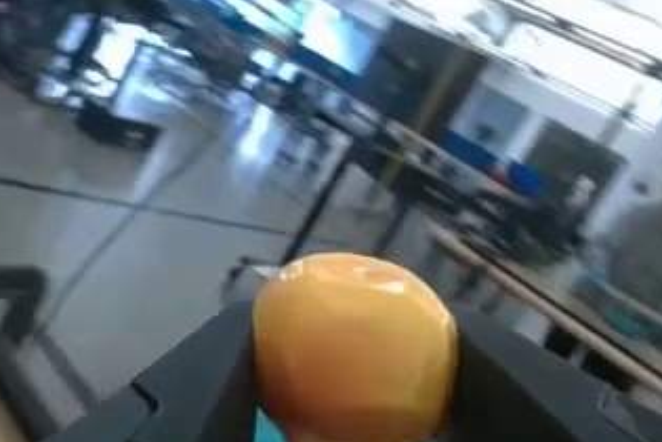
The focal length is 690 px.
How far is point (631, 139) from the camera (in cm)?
363.3
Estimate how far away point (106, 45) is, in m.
4.165
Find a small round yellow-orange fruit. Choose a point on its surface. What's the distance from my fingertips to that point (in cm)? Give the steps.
Where the fingertips would meet: at (366, 328), depth ≈ 10.9 cm
Small round yellow-orange fruit: at (352, 348), depth ≈ 9.0 cm
Ahead = object depth - fingertip depth = 9.0 - 10.9 = -1.9 cm
Right of the fingertips ≈ -0.4 cm
Down from the fingertips ≈ -0.1 cm
Total distance = sqrt(ahead^2 + right^2 + down^2) = sqrt((-1.9)^2 + (-0.4)^2 + (-0.1)^2) = 1.9 cm
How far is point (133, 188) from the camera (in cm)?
359.6
